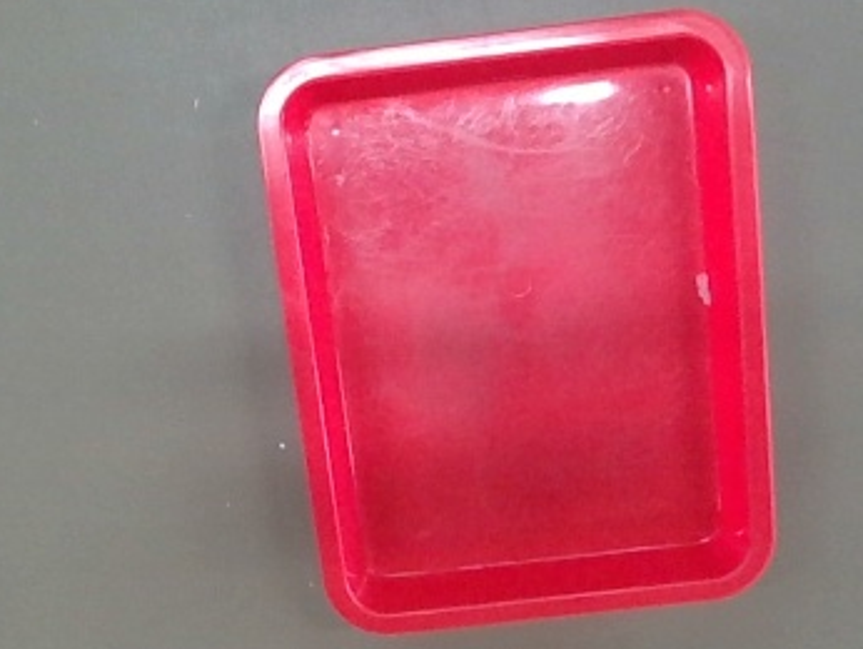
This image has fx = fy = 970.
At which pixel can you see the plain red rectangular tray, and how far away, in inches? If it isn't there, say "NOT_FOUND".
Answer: (520, 320), 22.2 inches
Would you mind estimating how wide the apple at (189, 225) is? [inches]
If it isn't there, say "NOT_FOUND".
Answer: NOT_FOUND
